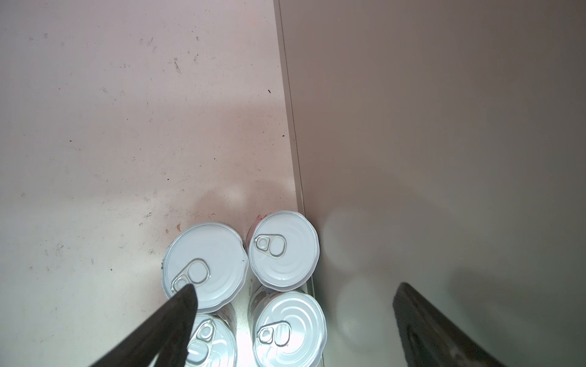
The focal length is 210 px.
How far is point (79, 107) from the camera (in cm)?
23.7
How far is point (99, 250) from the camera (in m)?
0.217
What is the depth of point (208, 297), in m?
0.186
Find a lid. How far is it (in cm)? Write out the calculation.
Location: (206, 260)
Edge pixels: (168, 248), (244, 282)
Size in the image = √((244 - 168)² + (282 - 248)²) = 83 px
Real size ≈ 7.4 cm
Distance = focal length · real size / size in the image = 210 · 7.4 / 83 = 18.7 cm
